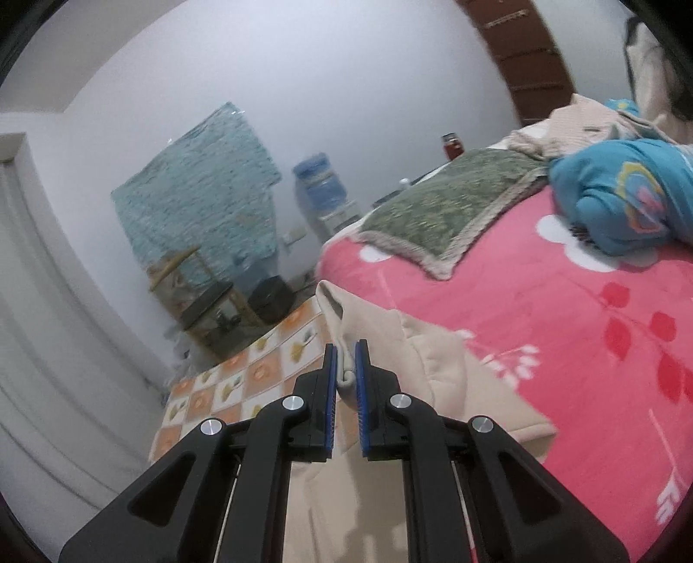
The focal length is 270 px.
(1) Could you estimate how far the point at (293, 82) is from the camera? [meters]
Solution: 1.456 m
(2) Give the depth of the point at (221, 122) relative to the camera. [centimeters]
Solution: 148.5 cm
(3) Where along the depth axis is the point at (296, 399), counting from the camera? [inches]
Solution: 3.1 in
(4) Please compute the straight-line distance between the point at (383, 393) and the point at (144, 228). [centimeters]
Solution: 225.2 cm
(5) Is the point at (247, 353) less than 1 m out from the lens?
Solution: yep
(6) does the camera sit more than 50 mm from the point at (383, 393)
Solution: yep
